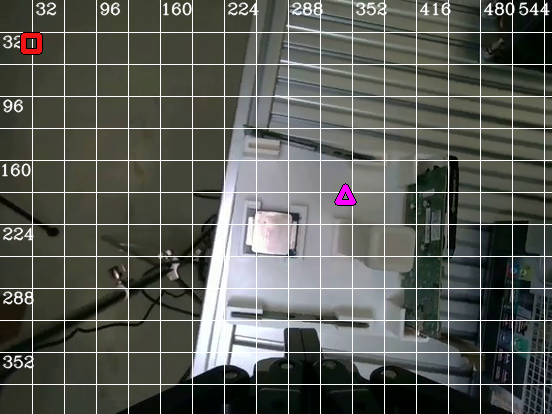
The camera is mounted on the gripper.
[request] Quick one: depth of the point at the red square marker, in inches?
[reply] 48.9 in
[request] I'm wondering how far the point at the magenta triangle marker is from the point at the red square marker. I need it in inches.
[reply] 57.1 in
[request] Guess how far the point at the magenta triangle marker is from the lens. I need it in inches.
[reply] 13.9 in
